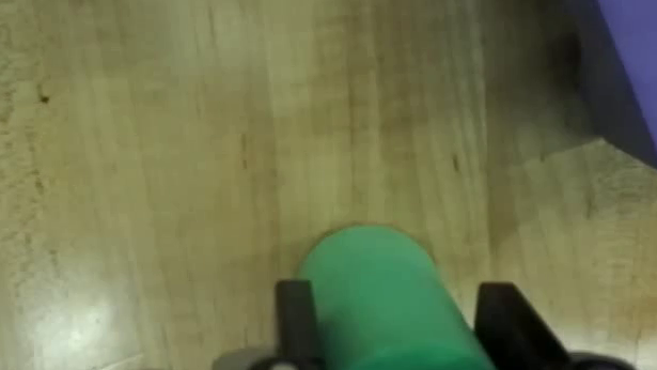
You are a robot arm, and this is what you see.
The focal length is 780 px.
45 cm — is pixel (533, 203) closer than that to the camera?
yep
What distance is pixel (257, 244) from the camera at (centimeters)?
21.3 cm
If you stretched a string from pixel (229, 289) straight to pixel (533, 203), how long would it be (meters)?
0.085 m
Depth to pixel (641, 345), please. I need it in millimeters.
220 mm
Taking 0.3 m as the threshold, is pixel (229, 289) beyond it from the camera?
nope
